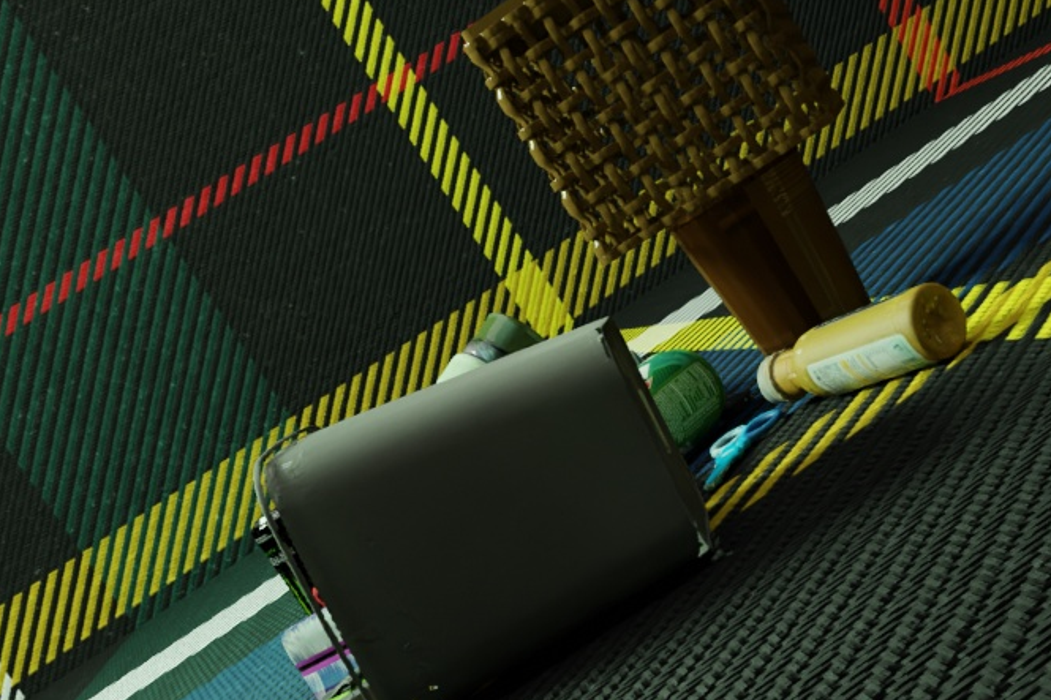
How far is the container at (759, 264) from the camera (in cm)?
125.2
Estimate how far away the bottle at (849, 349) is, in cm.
104.3
